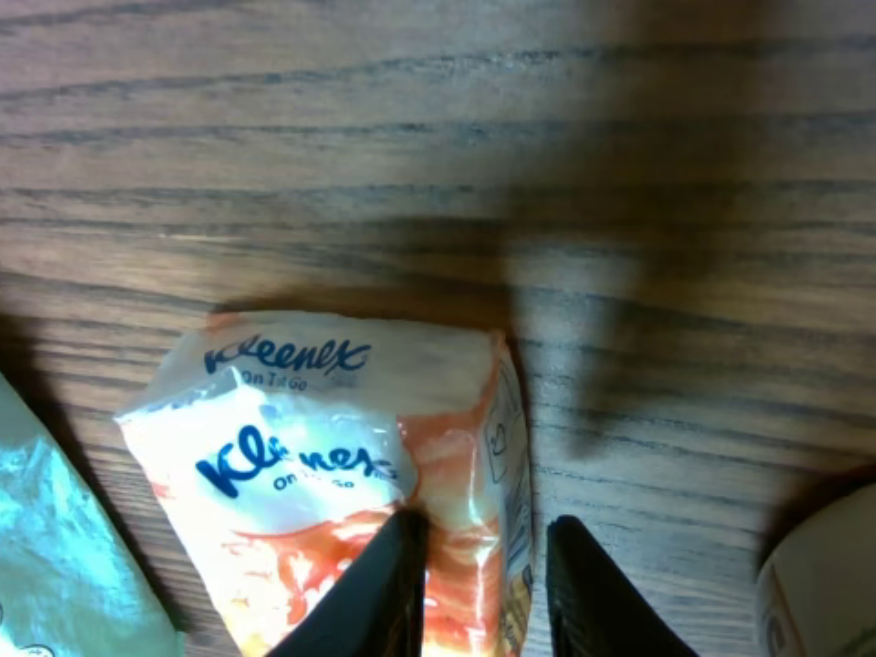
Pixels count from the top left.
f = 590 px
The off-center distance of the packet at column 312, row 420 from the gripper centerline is 1 in left.
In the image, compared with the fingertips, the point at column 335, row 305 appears higher.
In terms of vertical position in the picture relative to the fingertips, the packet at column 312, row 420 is further up.
